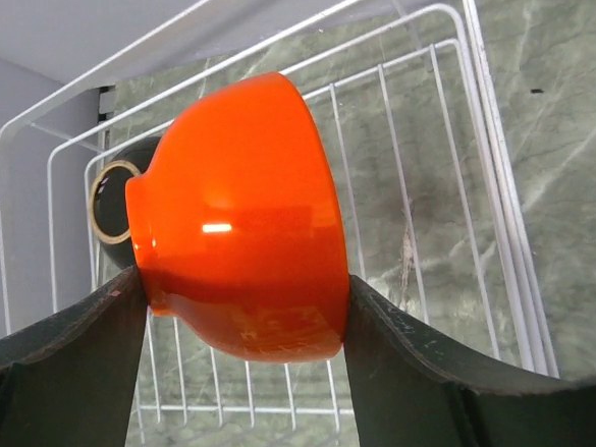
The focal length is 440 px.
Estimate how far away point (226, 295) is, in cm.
12.5
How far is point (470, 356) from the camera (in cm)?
8.1
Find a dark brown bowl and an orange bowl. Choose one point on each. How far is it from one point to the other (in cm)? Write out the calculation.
Dark brown bowl: at (103, 203), depth ≈ 28.2 cm
Orange bowl: at (238, 218), depth ≈ 12.0 cm
Difference across the image ≈ 9.8 cm
Depth difference = 28.2 - 12.0 = 16.2 cm
Straight-line distance = √(difference across the image² + depth difference²) = √(9.8² + 16.2²) = 18.9 cm
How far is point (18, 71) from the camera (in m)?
0.409
